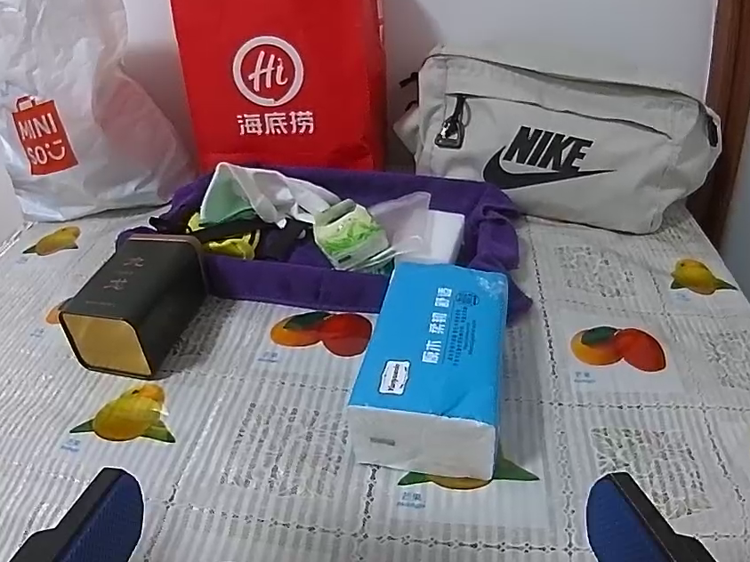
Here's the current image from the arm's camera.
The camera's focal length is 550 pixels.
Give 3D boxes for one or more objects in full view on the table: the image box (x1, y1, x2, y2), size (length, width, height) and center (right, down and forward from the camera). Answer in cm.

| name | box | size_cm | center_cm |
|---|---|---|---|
| blue tissue pack | [347, 263, 508, 479] | [14.2, 8.6, 6.0] | [4.2, 5.9, 36.6] |

